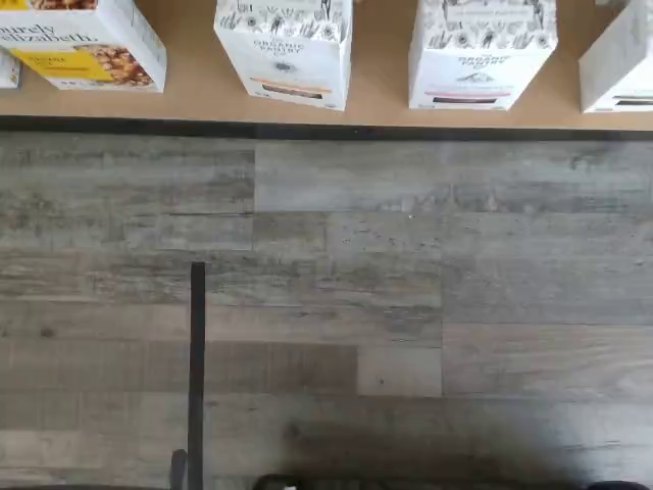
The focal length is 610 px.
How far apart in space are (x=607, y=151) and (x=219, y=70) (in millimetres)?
502

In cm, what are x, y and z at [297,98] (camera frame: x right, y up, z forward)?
(-4.4, 18.6, 72.6)

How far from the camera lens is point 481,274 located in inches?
30.96

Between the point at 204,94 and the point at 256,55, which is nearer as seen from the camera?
the point at 256,55

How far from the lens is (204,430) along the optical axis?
782 millimetres

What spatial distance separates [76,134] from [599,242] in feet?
2.296

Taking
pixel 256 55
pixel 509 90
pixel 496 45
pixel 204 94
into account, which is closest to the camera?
pixel 496 45

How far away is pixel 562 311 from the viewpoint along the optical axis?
30.59 inches

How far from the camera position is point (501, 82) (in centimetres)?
64.0

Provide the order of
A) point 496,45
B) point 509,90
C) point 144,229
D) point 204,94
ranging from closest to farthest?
1. point 496,45
2. point 509,90
3. point 204,94
4. point 144,229

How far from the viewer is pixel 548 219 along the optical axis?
2.594ft

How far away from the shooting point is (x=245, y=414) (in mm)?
782

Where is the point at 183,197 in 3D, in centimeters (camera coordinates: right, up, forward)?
(-20.1, 7.8, 81.6)

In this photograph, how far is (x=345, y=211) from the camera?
2.639ft

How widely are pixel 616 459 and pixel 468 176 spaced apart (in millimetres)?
393

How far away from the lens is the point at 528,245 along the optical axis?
0.788 metres

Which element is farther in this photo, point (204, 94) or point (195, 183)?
point (195, 183)

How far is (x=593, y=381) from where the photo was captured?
2.513 feet

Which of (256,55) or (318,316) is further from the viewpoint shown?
(318,316)

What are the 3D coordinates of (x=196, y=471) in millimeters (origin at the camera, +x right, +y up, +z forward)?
(-174, -269, 775)

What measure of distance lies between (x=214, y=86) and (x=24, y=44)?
0.211 m

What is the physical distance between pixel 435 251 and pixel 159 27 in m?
0.443

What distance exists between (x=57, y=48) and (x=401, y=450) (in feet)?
1.960
